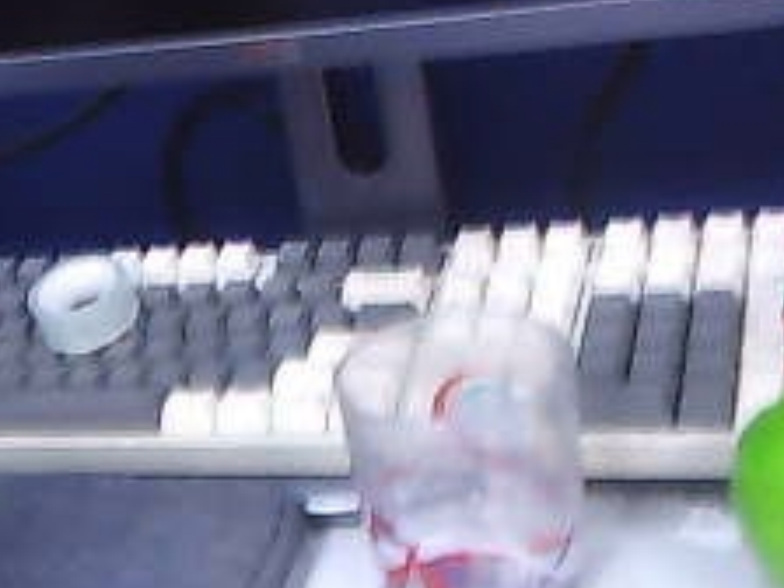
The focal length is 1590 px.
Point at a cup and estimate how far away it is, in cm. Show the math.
Position in the image: (421, 414)
Endpoints: (357, 484), (577, 469)
Size in pixels = sqrt((577 - 357)^2 + (484 - 469)^2) = 221 px
Actual size: about 7.0 cm
Distance from the camera = focal length * actual size / size in pixels = 1590 * 7.0 / 221 = 50.4 cm
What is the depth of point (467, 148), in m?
0.697
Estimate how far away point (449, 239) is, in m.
0.700
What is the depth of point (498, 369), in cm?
52.8
